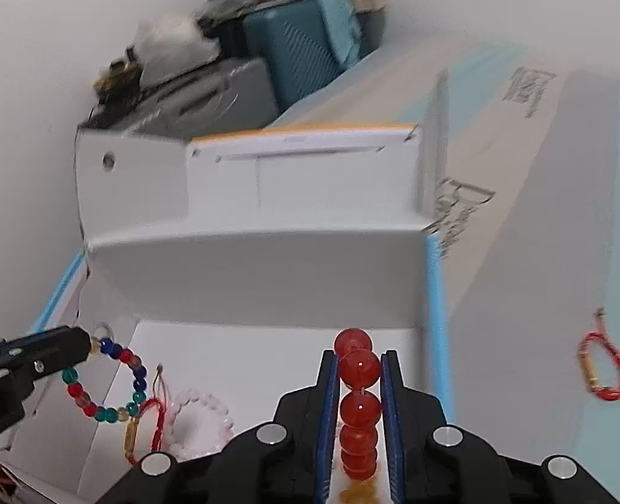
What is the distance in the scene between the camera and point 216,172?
1.762ft

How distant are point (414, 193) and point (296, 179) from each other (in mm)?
163

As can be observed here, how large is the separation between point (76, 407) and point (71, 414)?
1.1 centimetres

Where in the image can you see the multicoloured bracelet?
[111, 386]

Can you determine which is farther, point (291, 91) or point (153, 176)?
point (291, 91)

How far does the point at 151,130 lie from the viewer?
26.81 inches

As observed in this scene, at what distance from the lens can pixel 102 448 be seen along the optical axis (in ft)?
0.978

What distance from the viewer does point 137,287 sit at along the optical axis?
369mm

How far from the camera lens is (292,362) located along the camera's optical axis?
13.24 inches

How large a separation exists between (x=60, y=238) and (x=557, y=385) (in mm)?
1058

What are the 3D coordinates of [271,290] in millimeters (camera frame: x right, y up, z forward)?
(-35, -34, 334)

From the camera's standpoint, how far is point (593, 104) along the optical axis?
634 millimetres

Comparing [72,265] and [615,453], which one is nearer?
[615,453]

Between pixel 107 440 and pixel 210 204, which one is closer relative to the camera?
pixel 107 440

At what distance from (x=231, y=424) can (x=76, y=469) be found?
18.6 centimetres

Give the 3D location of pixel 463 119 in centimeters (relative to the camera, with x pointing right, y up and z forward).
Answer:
(29.8, 27.0, 67.0)

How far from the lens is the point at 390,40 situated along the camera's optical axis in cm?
110.2

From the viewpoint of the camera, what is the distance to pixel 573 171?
489mm
